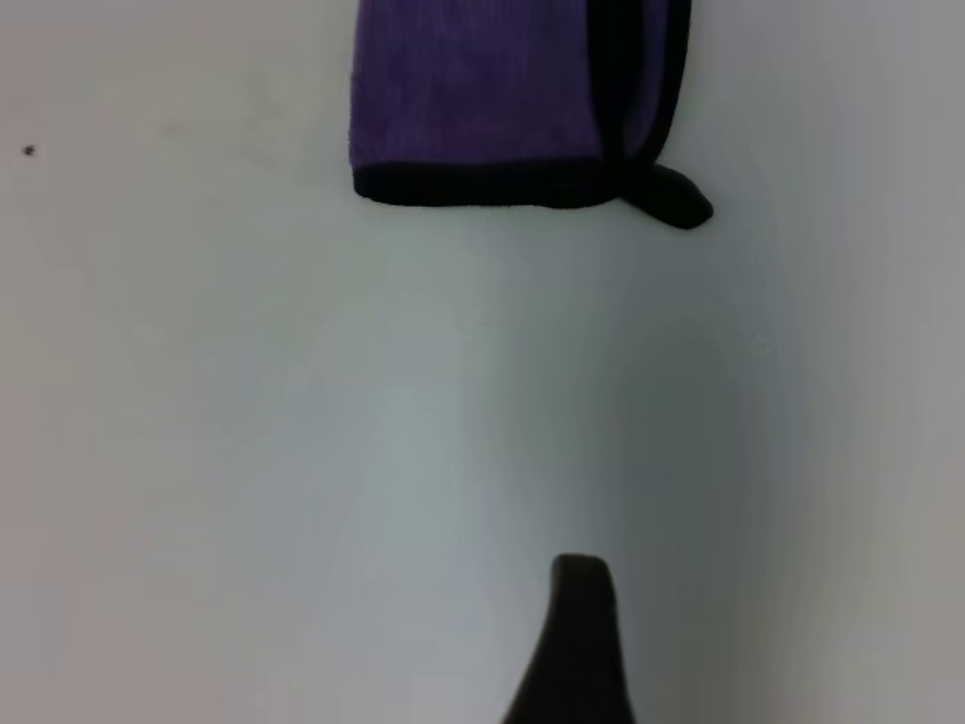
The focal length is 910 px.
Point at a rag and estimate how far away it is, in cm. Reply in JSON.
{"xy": [483, 91], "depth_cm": 32.9}
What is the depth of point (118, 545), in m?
0.342
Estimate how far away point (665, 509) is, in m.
0.338
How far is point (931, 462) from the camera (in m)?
0.337
